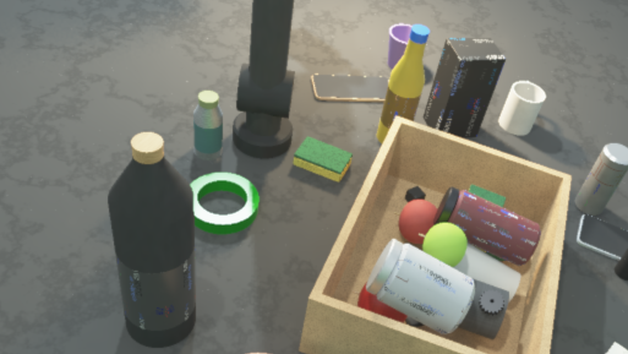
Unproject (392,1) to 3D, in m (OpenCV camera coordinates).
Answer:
(0.191, -0.423, 1.600)

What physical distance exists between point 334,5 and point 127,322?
947 millimetres

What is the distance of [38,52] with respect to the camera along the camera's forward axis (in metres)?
1.279

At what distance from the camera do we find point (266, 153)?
113.3cm

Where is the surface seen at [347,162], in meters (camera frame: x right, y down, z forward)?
(0.057, -0.025, 1.128)

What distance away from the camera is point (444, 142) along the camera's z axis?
3.486 ft

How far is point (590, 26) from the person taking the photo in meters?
1.657

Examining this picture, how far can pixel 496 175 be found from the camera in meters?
1.065

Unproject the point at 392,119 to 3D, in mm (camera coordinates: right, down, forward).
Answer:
(140, -102, 1166)

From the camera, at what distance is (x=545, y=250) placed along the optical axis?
0.961 meters

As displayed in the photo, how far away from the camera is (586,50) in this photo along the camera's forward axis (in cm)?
156.3

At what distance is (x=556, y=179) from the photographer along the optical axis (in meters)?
1.026

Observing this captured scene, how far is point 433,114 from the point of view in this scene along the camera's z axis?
48.63 inches

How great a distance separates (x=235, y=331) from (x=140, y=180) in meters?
0.295
